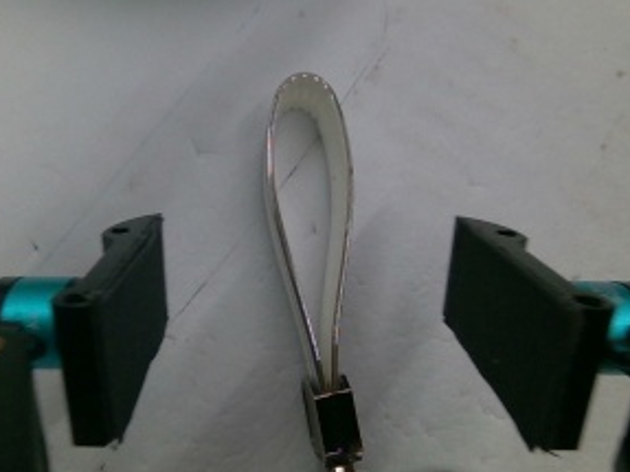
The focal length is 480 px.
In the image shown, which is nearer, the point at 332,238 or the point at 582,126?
the point at 332,238

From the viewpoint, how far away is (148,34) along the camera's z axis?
0.130m

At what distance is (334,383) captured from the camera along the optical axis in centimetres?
10.8

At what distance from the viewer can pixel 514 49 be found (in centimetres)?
15.4

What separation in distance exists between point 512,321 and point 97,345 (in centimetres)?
6.5

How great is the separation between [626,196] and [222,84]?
0.122 metres

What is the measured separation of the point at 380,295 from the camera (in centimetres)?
12.8

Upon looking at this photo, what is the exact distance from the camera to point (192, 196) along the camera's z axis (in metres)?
0.123

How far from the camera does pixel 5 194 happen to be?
0.113m

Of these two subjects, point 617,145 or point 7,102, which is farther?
point 617,145

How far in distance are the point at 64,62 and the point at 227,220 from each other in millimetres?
63

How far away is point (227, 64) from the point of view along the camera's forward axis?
5.24 inches

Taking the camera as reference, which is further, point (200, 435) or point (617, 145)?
point (617, 145)

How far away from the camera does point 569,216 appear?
14.5 cm

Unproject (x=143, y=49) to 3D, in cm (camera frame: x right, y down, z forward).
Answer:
(-4.8, -5.3, 12.9)

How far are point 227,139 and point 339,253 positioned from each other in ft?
0.142

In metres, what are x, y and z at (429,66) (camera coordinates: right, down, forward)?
(0.034, -0.051, 0.146)
